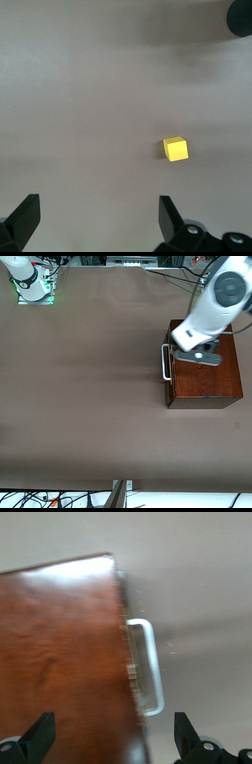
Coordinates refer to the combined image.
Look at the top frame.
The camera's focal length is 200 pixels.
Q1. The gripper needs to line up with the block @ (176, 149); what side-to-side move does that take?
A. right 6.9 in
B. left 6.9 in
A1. A

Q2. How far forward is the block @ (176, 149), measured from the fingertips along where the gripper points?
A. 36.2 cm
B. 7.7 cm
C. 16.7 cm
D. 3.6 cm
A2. A

